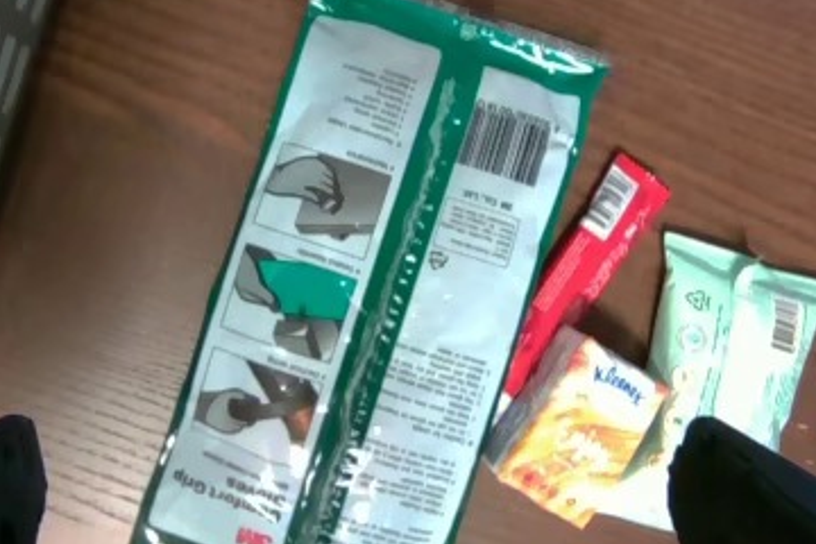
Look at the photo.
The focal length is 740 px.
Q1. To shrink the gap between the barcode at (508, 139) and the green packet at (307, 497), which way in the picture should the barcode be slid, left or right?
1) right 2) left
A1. 2

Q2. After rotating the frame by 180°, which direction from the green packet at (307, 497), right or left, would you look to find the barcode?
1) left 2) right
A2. 1

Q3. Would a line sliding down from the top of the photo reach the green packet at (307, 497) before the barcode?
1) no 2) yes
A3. 1

